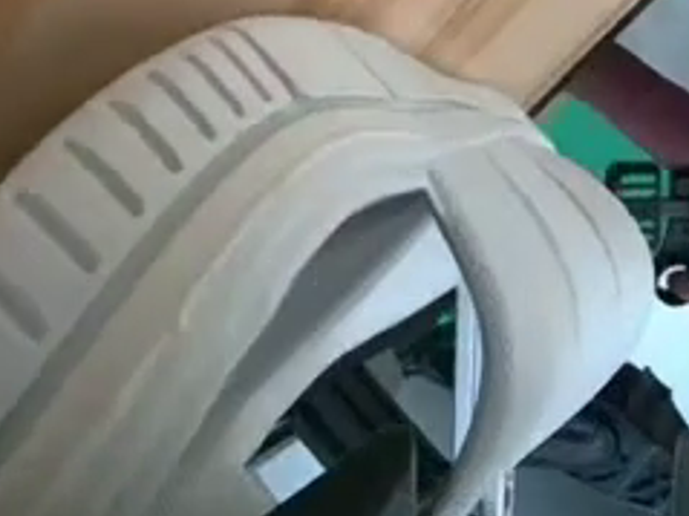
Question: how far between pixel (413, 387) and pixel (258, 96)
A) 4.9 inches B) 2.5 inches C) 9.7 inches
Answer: C

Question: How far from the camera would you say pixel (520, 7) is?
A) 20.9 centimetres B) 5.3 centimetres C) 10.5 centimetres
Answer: A

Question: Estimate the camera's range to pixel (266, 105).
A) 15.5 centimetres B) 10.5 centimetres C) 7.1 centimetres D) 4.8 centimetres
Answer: B

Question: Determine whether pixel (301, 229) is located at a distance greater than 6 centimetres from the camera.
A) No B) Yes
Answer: B

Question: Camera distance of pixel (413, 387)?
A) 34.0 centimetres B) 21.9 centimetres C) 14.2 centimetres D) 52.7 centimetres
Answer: A

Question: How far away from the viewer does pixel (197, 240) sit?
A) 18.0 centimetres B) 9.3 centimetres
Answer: B

